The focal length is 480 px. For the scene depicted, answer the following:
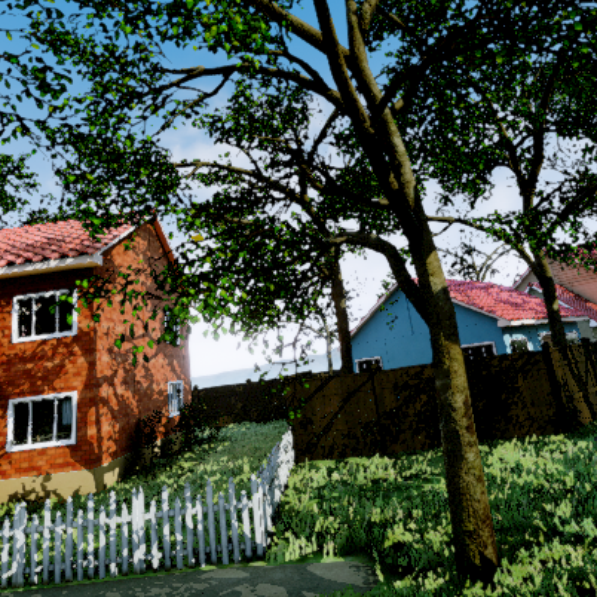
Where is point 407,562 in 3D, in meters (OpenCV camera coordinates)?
(1.61, 3.82, 7.70)

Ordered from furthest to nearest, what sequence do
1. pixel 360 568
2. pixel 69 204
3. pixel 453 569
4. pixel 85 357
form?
1. pixel 85 357
2. pixel 69 204
3. pixel 360 568
4. pixel 453 569

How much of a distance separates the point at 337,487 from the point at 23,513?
625cm

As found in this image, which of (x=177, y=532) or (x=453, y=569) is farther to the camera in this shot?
(x=177, y=532)

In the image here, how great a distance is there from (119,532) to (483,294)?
22.7 meters

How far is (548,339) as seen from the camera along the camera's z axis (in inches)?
1051

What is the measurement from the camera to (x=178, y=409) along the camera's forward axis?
20.5 m

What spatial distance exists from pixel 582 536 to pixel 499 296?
22256 mm

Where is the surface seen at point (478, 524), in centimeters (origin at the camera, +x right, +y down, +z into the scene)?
(233, 287, 669)

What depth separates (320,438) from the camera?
1527cm

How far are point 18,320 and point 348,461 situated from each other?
424 inches

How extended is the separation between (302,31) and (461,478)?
7.76 m

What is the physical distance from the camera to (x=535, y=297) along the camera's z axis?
31.1 meters

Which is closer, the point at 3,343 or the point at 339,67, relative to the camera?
the point at 339,67

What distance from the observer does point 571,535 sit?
7.54 meters

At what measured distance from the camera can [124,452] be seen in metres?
15.8

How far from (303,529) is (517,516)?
3.48 meters

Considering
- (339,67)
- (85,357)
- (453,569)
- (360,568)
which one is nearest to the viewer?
(339,67)

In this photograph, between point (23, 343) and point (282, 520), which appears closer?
point (282, 520)

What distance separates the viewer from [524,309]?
2595 cm

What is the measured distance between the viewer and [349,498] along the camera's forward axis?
418 inches

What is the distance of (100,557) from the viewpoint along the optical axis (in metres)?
8.32

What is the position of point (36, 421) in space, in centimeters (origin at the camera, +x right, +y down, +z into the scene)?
(-1281, 576, 2414)
